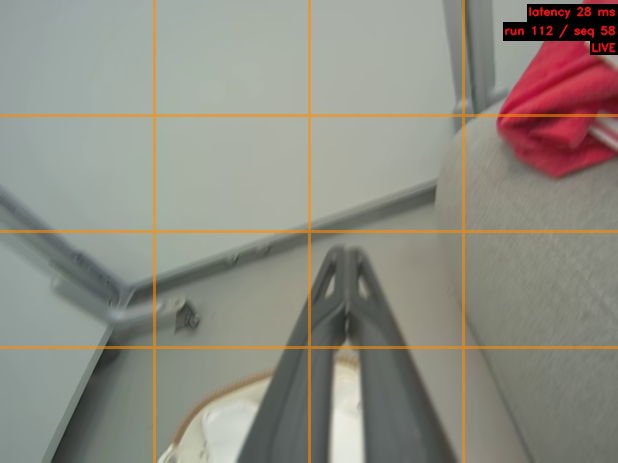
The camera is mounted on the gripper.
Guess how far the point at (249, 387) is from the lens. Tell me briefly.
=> Roughly 46.2 cm.
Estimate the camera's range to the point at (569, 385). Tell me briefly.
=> It's roughly 17.8 cm from the lens.
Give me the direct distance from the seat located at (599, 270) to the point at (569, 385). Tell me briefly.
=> Just about 7.6 cm.
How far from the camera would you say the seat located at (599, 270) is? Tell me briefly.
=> I'd say 17.7 cm.
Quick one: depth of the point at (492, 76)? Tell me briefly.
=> About 58.3 cm from the camera.
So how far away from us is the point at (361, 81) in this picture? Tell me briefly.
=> Approximately 60.0 cm.
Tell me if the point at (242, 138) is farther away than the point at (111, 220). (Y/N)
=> N
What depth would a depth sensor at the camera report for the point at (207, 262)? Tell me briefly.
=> Somewhere near 90.2 cm.
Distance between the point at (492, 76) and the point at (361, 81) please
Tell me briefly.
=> I'd say 25.0 cm.
